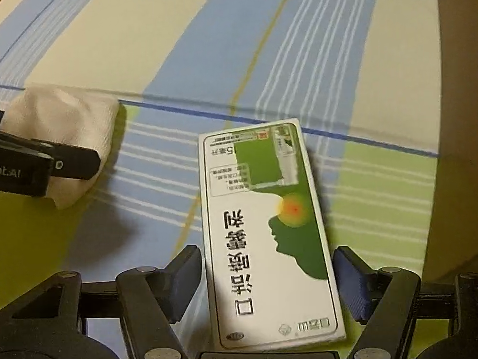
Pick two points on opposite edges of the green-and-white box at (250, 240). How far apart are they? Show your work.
Actual size ≈ 4.9 cm
Opposite edges: (204, 249), (324, 228)
Apparent size = √((324 − 204)² + (249 − 228)²) = 122 px
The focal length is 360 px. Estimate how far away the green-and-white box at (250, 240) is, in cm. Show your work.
Distance from the camera = focal length × actual size / apparent size = 360 × 4.9 / 122 = 14.5 cm
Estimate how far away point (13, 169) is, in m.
0.122
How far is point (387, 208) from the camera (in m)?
0.191
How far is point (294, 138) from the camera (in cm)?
16.4
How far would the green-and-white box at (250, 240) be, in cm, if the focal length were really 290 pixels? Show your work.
Distance from the camera = focal length × actual size / apparent size = 290 × 4.9 / 122 = 11.6 cm
